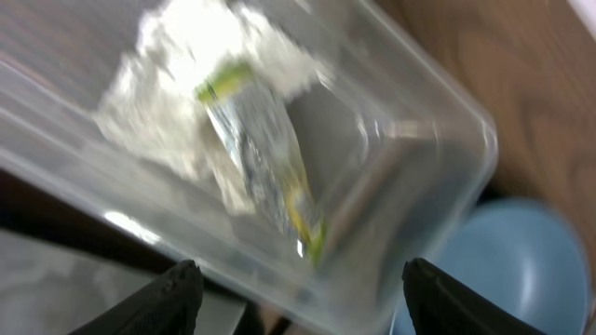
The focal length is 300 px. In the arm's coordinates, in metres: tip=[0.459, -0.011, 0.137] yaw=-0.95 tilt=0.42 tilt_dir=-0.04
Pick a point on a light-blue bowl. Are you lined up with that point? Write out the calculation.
Light-blue bowl: pixel (514, 255)
Where the gripper would land: (250, 189)
Offset right in the image ~ 0.248 m
Offset up in the image ~ -0.073 m
Image right, in the arm's axes = (cos(yaw), sin(yaw)) = (cos(-0.95), sin(-0.95)) = (0.582, -0.813)
Image up, in the arm's axes = (-sin(yaw), cos(yaw)) = (0.813, 0.582)
Move = offset right * image right + offset up * image up = 0.248 * (0.582, -0.813) + (-0.073) * (0.813, 0.582) = (0.085, -0.244) m
New position = tip + move = (0.459, -0.011) + (0.085, -0.244) = (0.544, -0.255) m
Length of the move = sqrt(0.085**2 + (-0.244)**2) = 0.258 m
Lined up (within 0.02 m)? 0.258 >= 0.02, so no
